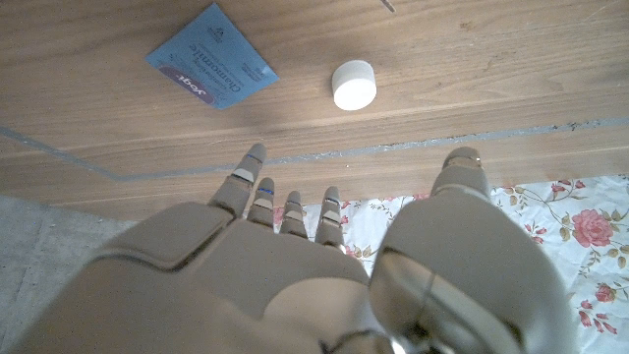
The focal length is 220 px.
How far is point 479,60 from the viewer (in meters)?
0.187

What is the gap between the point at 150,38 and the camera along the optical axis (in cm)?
15.0

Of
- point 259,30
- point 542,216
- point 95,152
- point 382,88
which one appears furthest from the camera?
point 542,216

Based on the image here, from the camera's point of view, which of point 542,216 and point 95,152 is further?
point 542,216

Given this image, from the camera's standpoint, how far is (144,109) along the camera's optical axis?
21.0cm

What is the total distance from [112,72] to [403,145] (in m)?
0.316

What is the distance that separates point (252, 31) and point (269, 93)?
2.19 inches

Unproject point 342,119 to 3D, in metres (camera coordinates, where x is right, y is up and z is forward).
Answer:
(0.027, 0.068, 0.248)

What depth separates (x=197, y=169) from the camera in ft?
1.096

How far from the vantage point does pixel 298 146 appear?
11.50 inches

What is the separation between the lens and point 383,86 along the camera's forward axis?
205mm

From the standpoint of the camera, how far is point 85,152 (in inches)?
10.58

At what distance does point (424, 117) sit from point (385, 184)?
21.9cm

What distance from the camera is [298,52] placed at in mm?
168

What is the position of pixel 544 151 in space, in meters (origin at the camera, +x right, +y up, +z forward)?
(0.381, 0.051, 0.367)

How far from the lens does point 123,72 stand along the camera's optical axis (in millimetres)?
172

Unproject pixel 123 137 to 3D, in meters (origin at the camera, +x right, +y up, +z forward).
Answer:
(-0.219, 0.049, 0.245)

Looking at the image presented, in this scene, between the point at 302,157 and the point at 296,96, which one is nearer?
the point at 296,96

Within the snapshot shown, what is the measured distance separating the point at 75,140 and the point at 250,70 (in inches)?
9.06

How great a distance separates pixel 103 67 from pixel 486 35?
0.293 metres

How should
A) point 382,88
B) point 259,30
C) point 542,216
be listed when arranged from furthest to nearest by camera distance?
point 542,216 → point 382,88 → point 259,30

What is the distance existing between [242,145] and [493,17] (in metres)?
0.262

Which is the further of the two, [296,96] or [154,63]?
[296,96]
